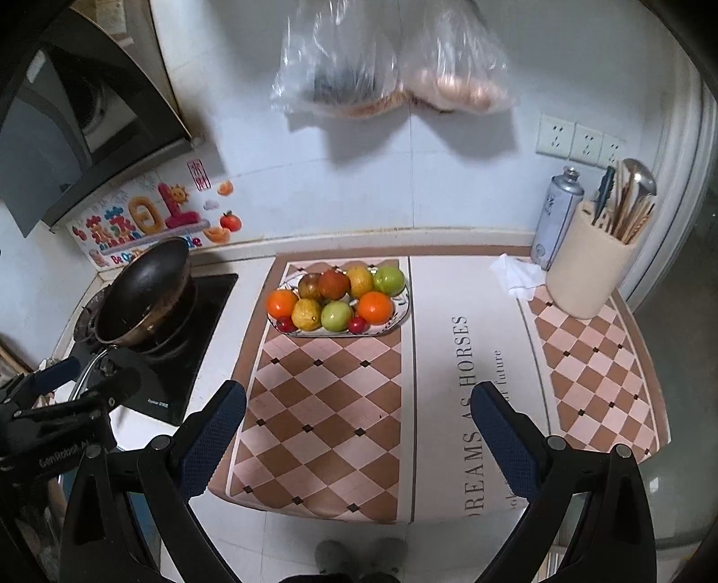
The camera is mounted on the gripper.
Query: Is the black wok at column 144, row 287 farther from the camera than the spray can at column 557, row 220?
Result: Yes
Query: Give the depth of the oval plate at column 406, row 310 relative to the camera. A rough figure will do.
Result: 49 cm
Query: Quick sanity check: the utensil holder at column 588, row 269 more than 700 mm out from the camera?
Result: No
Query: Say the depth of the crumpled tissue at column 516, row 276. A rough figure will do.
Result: 52 cm
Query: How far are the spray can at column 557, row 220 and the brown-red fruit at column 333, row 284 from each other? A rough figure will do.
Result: 47 cm
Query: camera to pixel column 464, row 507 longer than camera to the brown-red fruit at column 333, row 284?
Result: No
